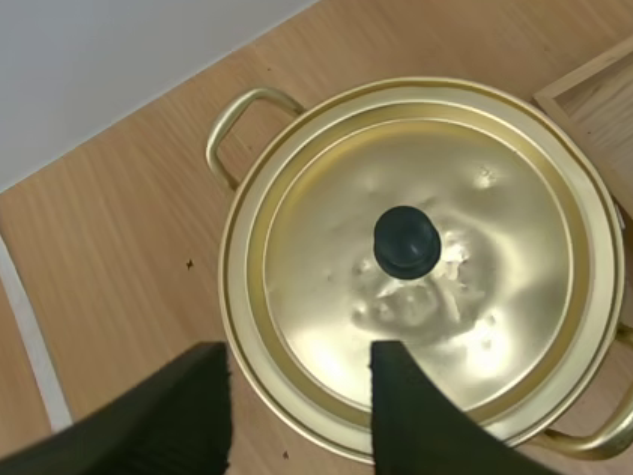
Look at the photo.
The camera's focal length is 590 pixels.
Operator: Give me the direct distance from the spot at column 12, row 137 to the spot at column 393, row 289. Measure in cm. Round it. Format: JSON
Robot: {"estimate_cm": 26}
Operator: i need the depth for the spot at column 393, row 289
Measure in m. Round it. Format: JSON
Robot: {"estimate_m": 0.24}
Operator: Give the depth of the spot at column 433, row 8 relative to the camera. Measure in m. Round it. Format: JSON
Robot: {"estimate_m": 0.36}
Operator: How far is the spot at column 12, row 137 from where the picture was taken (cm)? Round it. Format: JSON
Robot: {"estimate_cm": 37}
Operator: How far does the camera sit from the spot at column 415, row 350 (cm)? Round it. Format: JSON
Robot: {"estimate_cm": 24}
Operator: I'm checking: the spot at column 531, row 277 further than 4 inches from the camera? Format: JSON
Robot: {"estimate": true}
